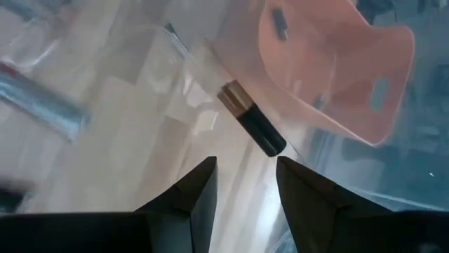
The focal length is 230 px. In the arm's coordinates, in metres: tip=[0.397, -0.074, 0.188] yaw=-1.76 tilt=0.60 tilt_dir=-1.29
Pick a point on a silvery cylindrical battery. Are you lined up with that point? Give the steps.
Silvery cylindrical battery: at (42, 98)
Going straight down, the gripper lands at: (154, 127)
Error right in the image ~ -0.106 m
Error up in the image ~ 0.033 m
Image right, in the arm's axes = (cos(yaw), sin(yaw)) = (cos(-1.76), sin(-1.76)) = (-0.188, -0.982)
Image up, in the arm's axes = (-sin(yaw), cos(yaw)) = (0.982, -0.188)
Move = error right * image right + error up * image up = -0.106 * (-0.188, -0.982) + 0.033 * (0.982, -0.188) = (0.052, 0.098) m
Goal = tip + move = (0.397, -0.074) + (0.052, 0.098) = (0.449, 0.024) m
Distance to move = sqrt(0.052**2 + 0.098**2) = 0.111 m
Lined up (within 0.02 m)? 0.111 >= 0.02, so no
